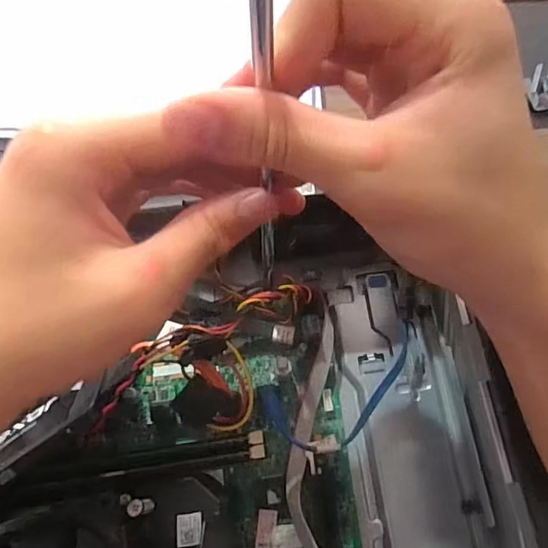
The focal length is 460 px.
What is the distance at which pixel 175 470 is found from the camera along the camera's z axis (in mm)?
244

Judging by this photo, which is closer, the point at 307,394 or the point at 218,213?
the point at 218,213

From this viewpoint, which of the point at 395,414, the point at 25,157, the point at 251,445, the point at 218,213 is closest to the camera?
the point at 25,157

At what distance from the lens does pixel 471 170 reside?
122 millimetres

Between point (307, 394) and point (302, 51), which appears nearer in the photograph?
point (302, 51)

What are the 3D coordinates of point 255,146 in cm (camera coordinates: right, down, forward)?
(-0.5, -3.5, 12.7)

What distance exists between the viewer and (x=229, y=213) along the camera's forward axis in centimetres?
16.6

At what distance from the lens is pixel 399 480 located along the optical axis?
0.878 feet

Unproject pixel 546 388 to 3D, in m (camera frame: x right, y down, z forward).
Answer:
(0.096, 0.040, 0.155)

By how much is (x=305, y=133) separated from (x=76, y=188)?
0.07 metres

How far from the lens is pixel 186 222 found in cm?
15.9

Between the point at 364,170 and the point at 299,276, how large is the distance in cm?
19.7

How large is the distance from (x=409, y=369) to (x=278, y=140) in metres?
0.21

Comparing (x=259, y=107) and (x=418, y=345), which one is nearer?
(x=259, y=107)

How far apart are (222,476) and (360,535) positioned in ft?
0.28

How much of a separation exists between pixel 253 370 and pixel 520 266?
0.623ft

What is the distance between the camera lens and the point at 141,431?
0.28 m

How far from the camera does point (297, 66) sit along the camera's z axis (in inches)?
5.11

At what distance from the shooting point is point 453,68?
0.12 meters

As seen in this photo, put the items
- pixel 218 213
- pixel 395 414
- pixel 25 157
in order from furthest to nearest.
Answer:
1. pixel 395 414
2. pixel 218 213
3. pixel 25 157

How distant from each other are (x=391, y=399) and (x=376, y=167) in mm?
197

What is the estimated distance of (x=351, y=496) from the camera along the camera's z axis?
0.26m

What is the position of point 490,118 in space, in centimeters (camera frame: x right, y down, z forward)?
(6.0, -4.3, 12.2)
